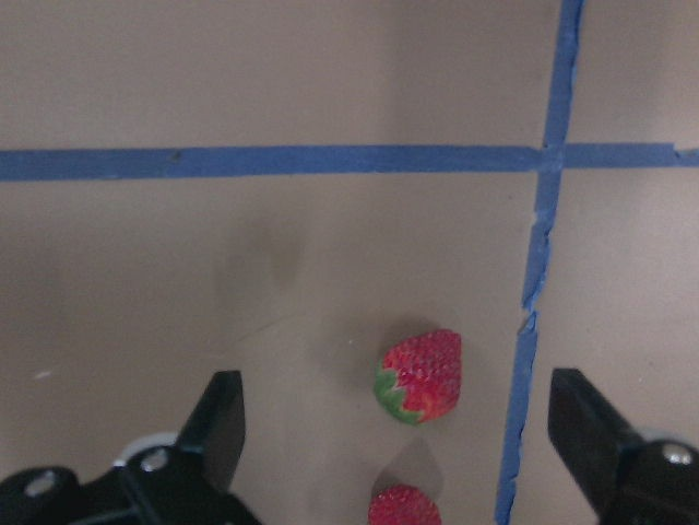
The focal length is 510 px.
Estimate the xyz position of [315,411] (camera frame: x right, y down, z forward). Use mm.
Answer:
(-18, 61, 207)

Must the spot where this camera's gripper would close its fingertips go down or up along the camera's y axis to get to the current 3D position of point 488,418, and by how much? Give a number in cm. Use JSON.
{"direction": "down", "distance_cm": 3.1}

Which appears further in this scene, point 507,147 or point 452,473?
point 452,473

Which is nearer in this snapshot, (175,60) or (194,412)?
(194,412)

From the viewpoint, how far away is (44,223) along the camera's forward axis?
0.167m

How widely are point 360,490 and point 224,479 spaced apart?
0.376ft

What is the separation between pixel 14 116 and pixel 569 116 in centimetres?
18.9

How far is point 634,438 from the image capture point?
10.9 cm

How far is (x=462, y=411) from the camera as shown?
8.74 inches

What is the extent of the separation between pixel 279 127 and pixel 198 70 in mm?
30

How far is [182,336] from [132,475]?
9.5 centimetres

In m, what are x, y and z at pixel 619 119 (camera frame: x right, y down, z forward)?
(0.101, -0.054, 0.196)

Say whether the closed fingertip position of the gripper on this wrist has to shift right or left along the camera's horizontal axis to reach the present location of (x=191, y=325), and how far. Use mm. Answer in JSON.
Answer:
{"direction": "left", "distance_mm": 72}

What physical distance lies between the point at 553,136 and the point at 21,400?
0.713ft

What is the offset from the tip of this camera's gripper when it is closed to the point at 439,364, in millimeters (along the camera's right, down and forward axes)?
(18, -1, 26)

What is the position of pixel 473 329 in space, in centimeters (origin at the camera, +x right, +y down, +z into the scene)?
(4.7, 2.8, 21.1)

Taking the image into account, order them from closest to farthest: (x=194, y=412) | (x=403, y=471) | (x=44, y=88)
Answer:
(x=194, y=412) → (x=44, y=88) → (x=403, y=471)

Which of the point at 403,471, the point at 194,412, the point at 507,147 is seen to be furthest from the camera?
the point at 403,471

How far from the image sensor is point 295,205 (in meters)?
0.181

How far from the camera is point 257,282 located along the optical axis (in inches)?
7.34

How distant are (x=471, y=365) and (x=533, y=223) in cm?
6.4

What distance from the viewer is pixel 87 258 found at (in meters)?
0.172

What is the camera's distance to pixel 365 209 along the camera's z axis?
7.34 inches

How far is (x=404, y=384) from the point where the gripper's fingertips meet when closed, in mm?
25

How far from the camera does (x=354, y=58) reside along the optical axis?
171 millimetres

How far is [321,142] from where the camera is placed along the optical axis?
0.580ft

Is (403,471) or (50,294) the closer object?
(50,294)
